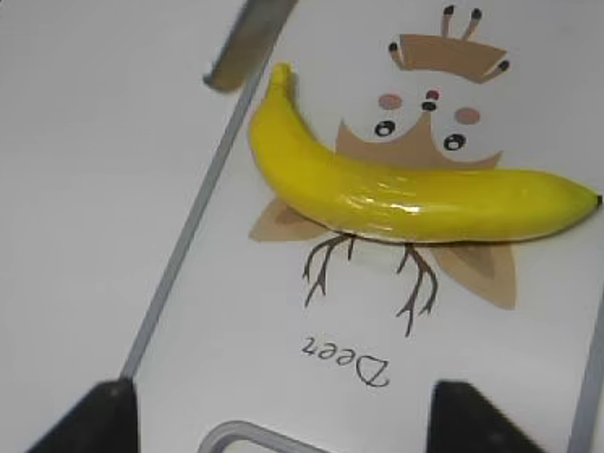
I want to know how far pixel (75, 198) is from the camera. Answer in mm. 475 millimeters.
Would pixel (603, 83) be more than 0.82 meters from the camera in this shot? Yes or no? No.
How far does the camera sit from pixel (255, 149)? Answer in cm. 42.3 centimeters.
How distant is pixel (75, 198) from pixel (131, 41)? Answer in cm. 11.4 centimeters.
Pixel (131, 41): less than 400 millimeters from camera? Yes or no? No.
